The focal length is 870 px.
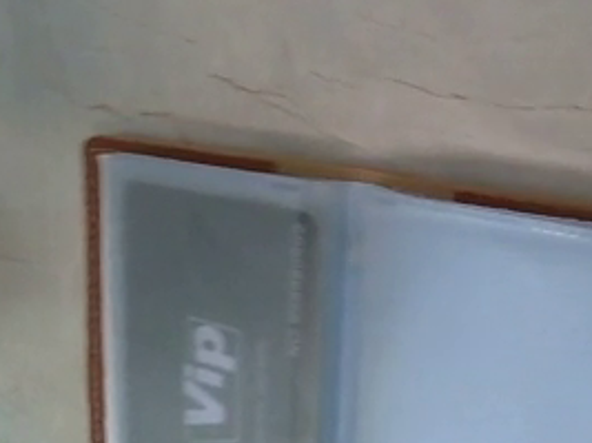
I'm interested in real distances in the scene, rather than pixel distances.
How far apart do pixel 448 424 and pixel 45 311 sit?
0.131 metres

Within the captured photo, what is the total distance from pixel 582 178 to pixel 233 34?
0.268 feet

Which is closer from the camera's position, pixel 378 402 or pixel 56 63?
pixel 378 402

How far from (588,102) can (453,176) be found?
0.094ft

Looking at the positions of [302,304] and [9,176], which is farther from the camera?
[9,176]

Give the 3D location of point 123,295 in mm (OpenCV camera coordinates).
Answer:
(-39, 17, 205)

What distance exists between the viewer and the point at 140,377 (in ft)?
0.672

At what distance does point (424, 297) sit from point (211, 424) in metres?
0.064

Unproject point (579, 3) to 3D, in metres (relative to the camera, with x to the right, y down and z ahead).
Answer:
(0.046, -0.035, 0.138)

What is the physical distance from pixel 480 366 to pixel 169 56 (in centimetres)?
10.0

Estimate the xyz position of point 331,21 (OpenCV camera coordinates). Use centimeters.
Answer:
(0.7, -3.9, 17.0)

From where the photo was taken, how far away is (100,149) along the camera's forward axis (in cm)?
21.3

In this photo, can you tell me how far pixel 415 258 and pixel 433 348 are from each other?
0.054ft

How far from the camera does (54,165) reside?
0.232 metres

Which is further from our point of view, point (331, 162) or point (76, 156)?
point (76, 156)

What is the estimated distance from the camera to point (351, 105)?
17.0 cm

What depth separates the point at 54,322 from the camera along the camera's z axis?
9.52 inches

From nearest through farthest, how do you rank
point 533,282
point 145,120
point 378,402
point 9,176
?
point 533,282 → point 378,402 → point 145,120 → point 9,176

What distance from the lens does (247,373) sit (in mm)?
182

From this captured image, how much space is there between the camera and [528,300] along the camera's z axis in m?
0.139

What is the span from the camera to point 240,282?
0.590 feet

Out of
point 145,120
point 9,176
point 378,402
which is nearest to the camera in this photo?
point 378,402

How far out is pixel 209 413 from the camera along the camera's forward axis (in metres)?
0.191
